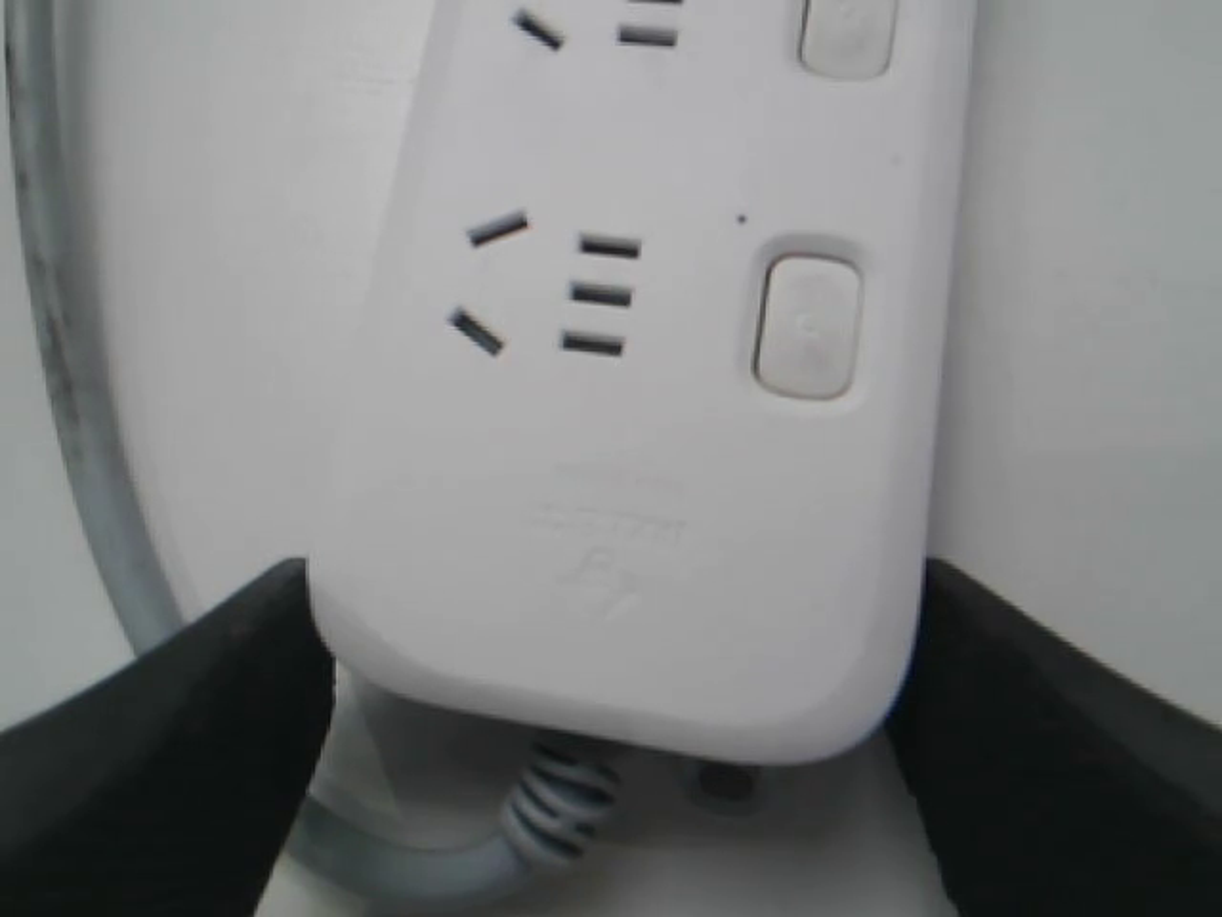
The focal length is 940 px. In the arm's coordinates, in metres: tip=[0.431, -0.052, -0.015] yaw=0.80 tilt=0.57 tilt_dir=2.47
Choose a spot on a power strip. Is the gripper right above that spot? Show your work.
Power strip: pixel (631, 495)
Going straight down, the gripper lands at: (620, 666)
Offset right in the picture ≈ 0.002 m
Offset up in the picture ≈ 0.019 m
Picture right, in the arm's axes = (cos(yaw), sin(yaw)) = (cos(0.80), sin(0.80)) = (0.697, 0.717)
Picture up, in the arm's axes = (-sin(yaw), cos(yaw)) = (-0.717, 0.697)
Move = offset right · picture right + offset up · picture up = 0.002 · (0.697, 0.717) + 0.019 · (-0.717, 0.697) = (-0.012, 0.015) m
Goal = tip + move = (0.431, -0.052) + (-0.012, 0.015) = (0.419, -0.037) m
Distance to move = √((-0.012)² + 0.015²) = 0.019 m
Lined up (within 0.02 m)? 0.019 < 0.02, so yes
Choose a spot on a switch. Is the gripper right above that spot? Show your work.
Switch: pixel (812, 297)
Going straight down, the gripper lands at: (620, 666)
Offset right in the picture ≈ 0.022 m
Offset up in the picture ≈ 0.041 m
Picture right, in the arm's axes = (cos(yaw), sin(yaw)) = (cos(0.80), sin(0.80)) = (0.697, 0.717)
Picture up, in the arm's axes = (-sin(yaw), cos(yaw)) = (-0.717, 0.697)
Move = offset right · picture right + offset up · picture up = 0.022 · (0.697, 0.717) + 0.041 · (-0.717, 0.697) = (-0.014, 0.044) m
Goal = tip + move = (0.431, -0.052) + (-0.014, 0.044) = (0.417, -0.008) m
Distance to move = √((-0.014)² + 0.044²) = 0.046 m
Lined up (within 0.02 m)? 0.046 ≥ 0.02, so no
